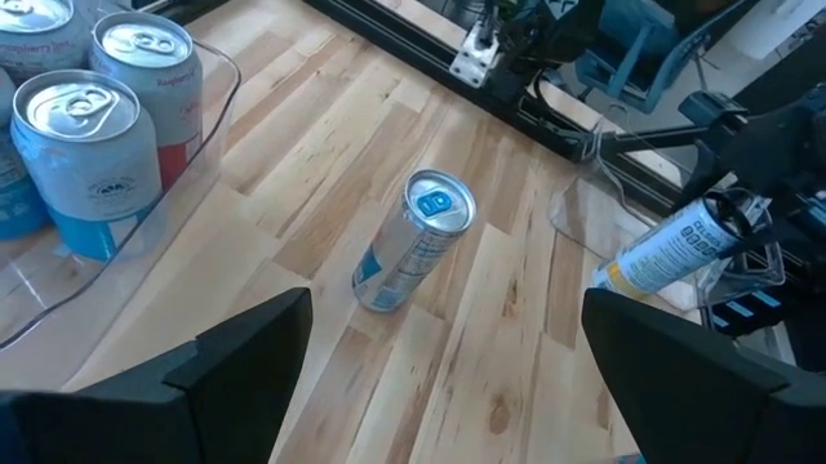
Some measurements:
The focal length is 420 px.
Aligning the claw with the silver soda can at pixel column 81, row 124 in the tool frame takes 18.6 cm left and 3.6 cm up.
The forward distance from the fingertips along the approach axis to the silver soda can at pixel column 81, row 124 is 12.7 cm.
